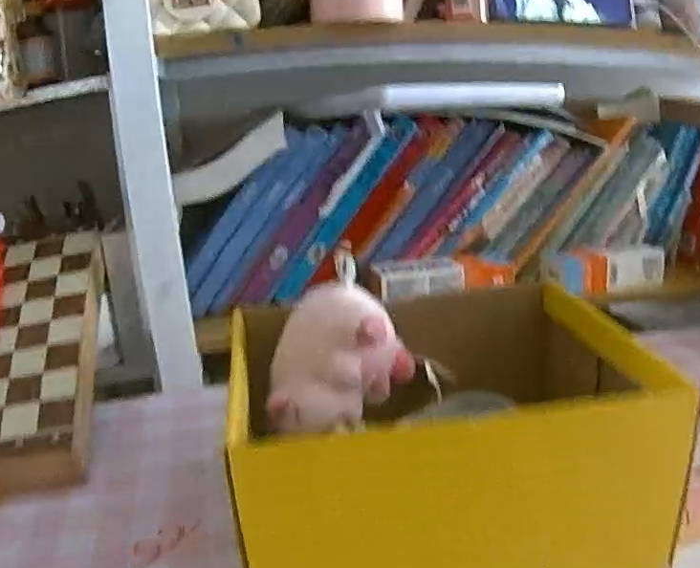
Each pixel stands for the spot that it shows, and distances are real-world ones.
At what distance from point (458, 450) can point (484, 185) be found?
49.7 centimetres

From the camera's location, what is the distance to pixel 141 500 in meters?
0.48

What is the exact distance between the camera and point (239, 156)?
26.38 inches

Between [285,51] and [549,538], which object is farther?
[285,51]

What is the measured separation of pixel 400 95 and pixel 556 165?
25.8cm

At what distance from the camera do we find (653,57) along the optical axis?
737 millimetres

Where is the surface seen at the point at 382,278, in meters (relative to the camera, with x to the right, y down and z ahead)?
(0.033, -0.006, 0.717)

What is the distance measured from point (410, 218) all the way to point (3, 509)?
1.616 ft

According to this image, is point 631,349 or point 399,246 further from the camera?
point 399,246

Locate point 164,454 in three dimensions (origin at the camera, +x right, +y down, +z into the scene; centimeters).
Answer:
(-14.9, 13.3, 54.4)

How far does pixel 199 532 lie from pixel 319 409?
11.6cm

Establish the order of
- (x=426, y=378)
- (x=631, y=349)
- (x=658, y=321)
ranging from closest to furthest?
(x=631, y=349) < (x=426, y=378) < (x=658, y=321)

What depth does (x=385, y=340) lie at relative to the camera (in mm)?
447

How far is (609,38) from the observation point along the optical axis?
688 millimetres

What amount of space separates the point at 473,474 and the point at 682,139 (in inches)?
26.05

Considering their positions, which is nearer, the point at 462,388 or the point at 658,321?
the point at 462,388

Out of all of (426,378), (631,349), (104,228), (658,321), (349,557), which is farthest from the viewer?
(658,321)

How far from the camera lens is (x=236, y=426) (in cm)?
32.7

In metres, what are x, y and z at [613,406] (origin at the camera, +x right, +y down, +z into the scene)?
(0.125, 0.055, 0.320)

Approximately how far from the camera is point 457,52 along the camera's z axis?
2.483 feet

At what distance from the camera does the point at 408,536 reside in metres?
0.33

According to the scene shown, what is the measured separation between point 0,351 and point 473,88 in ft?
1.54

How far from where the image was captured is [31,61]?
0.64 meters
